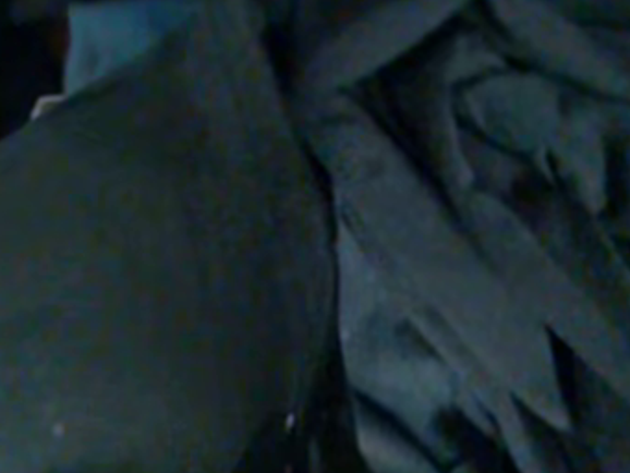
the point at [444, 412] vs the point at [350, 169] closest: the point at [350, 169]
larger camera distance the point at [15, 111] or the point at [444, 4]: the point at [15, 111]
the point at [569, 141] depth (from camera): 5.8 in
